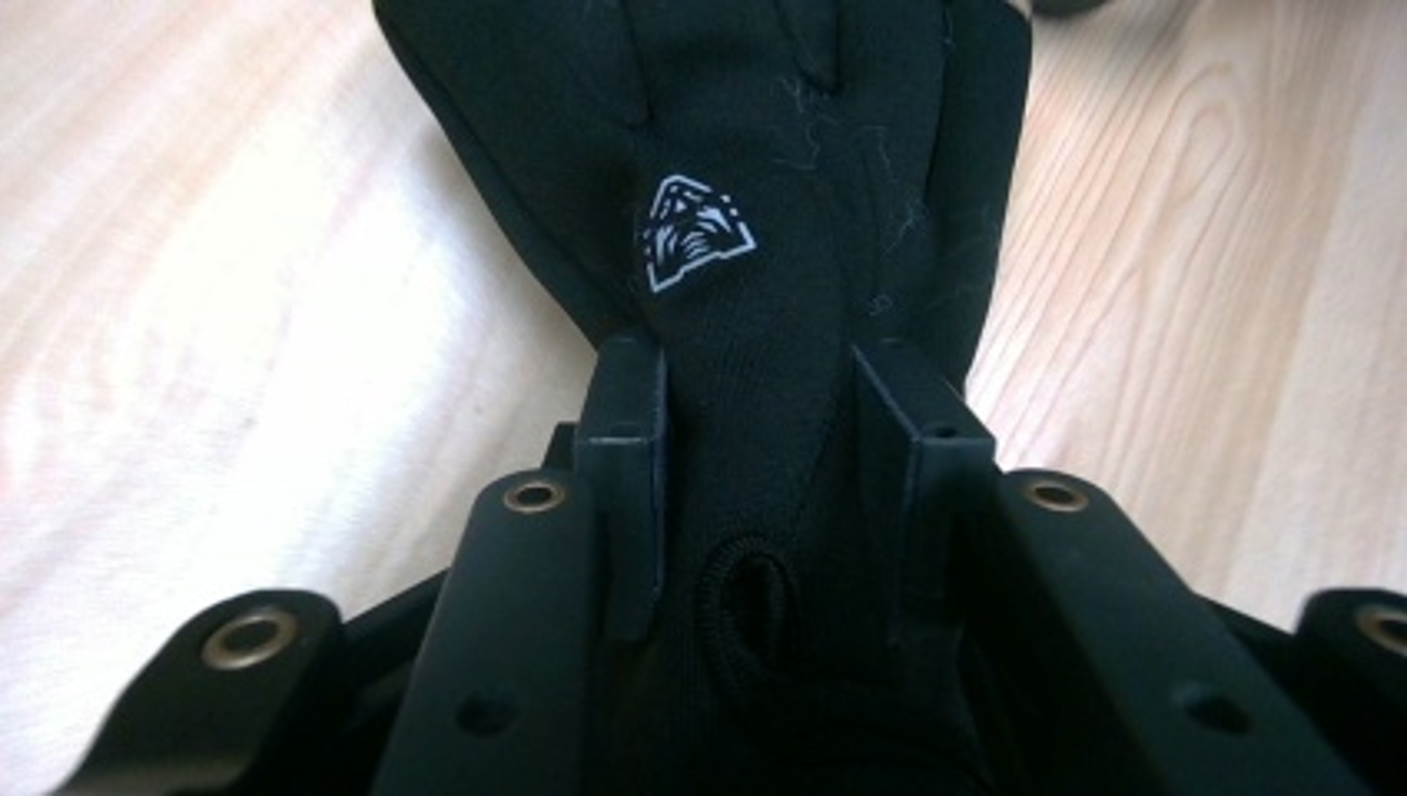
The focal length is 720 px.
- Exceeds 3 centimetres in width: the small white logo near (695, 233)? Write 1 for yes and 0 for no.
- 0
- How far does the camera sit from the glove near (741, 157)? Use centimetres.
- 10.7 centimetres.
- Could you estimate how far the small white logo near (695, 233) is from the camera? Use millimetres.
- 102 millimetres.
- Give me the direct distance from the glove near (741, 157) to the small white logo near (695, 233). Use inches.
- 0.6 inches.
